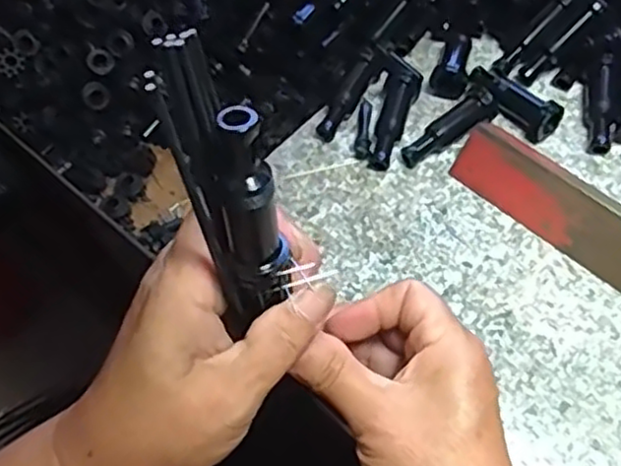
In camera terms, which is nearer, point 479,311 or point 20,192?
point 479,311

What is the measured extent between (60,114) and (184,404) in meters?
0.320

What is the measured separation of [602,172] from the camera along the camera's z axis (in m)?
0.434

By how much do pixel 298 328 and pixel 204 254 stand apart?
0.045 metres

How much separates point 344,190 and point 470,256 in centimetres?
8.9

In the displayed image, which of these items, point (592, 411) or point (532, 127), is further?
point (532, 127)

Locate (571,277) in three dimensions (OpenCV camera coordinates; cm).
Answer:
(14.9, 2.5, 39.8)

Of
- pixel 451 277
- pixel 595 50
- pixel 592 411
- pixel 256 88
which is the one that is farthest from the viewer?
pixel 256 88

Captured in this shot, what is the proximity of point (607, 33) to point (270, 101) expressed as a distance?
23.0cm

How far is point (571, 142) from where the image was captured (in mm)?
450

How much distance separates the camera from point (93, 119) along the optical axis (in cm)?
50.4

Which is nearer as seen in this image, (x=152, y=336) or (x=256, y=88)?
(x=152, y=336)

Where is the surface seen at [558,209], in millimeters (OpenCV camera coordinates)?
(146, -14, 409)

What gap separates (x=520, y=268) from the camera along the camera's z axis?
0.404 metres

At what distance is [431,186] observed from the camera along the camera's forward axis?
0.439 m

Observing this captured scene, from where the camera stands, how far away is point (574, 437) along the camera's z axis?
35.1cm

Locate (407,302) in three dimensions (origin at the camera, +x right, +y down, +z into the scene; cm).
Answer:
(4.2, 3.0, 29.9)

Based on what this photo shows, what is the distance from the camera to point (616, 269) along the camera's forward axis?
0.390 meters

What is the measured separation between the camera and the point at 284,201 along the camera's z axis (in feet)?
1.457

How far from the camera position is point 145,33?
0.506 metres

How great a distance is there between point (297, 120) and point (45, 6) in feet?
0.663

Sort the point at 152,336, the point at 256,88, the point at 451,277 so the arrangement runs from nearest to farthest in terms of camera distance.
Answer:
1. the point at 152,336
2. the point at 451,277
3. the point at 256,88

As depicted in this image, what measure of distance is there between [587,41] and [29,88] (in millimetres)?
382
